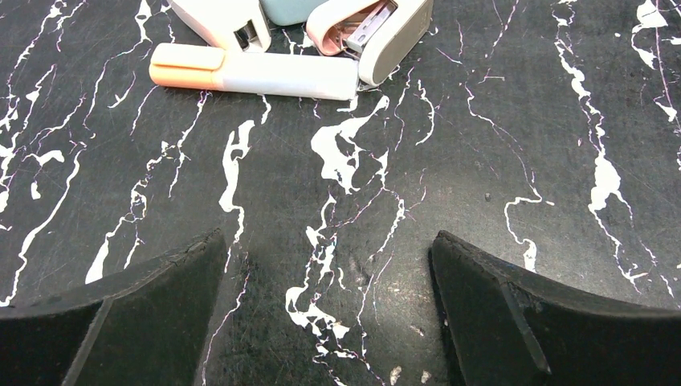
Question: If the stapler seen at (x=378, y=32) started tipping sideways toward the highlighter seen at (x=252, y=74), which side of the stapler seen at (x=378, y=32), right or left as the camera sees it, would need a brace?
Answer: Left

Question: If we want the stapler seen at (x=378, y=32) and the highlighter seen at (x=252, y=74) less likely to touch, which way should the stapler seen at (x=378, y=32) be nudged sideways in the picture, right or left?
Answer: Right

